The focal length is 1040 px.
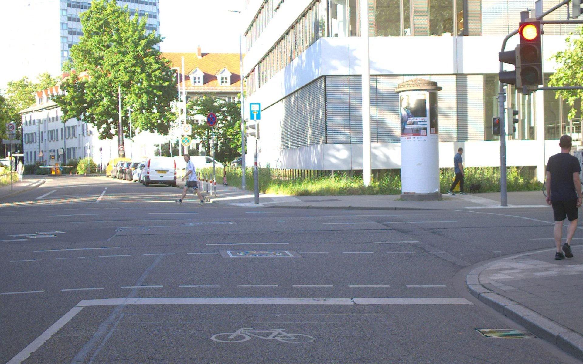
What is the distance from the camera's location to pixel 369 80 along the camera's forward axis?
47.2 metres

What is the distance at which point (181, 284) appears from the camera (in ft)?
42.4

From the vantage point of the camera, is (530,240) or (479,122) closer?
(530,240)

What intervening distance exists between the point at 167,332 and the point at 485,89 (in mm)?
40098

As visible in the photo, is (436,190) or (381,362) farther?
(436,190)

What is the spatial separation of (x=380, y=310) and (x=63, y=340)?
3529 millimetres

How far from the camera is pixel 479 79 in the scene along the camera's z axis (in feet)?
157

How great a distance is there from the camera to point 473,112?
47.7 metres

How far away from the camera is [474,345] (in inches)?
353

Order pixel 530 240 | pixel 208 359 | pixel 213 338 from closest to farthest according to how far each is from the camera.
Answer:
1. pixel 208 359
2. pixel 213 338
3. pixel 530 240

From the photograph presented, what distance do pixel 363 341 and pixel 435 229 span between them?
1345 centimetres

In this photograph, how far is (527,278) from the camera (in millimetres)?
13386

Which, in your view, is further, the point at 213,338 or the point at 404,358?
the point at 213,338

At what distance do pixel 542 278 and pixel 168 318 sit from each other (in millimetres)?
5301

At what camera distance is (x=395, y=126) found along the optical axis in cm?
4735

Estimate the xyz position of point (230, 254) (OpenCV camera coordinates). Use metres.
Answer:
(-0.95, 1.23, 16.74)

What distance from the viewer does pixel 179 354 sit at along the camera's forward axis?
843cm

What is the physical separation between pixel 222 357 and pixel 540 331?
3.23 m

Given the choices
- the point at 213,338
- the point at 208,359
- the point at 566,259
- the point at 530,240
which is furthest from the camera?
the point at 530,240

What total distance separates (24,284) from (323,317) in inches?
194

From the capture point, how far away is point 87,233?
2238 cm

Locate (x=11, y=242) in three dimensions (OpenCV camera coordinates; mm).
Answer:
(-5472, 1253, 20448)

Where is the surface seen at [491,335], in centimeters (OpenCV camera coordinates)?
(183, 142, 944)
